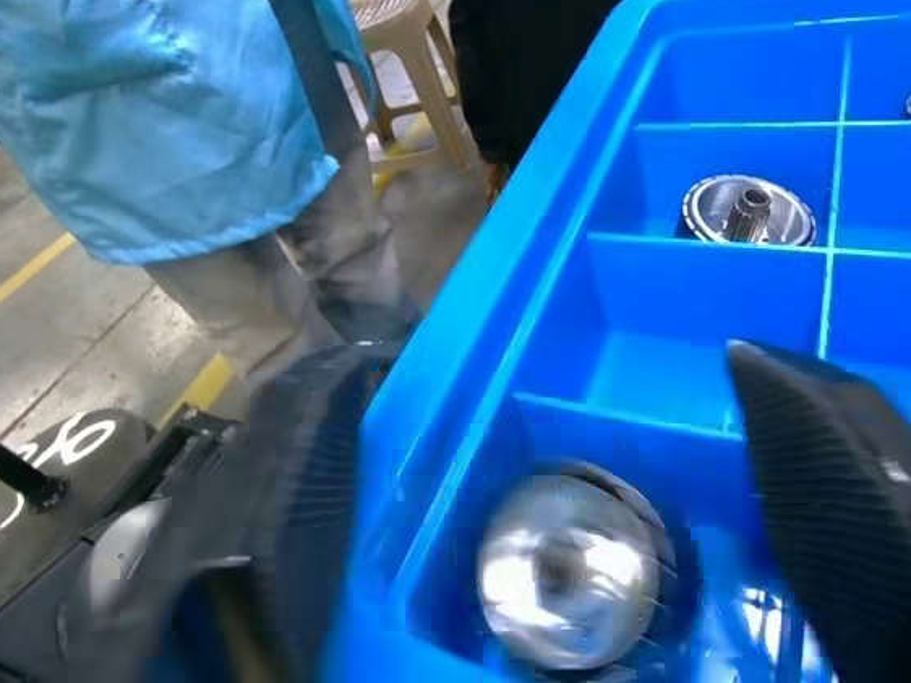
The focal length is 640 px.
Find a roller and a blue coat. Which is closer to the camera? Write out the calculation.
Roller: at (574, 570), depth ≈ 9.9 cm
Blue coat: at (209, 68), depth ≈ 58.2 cm
Depths: 9.9 < 58.2
Closer to the camera: roller
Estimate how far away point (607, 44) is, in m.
0.198
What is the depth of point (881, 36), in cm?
18.7
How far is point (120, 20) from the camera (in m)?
0.514
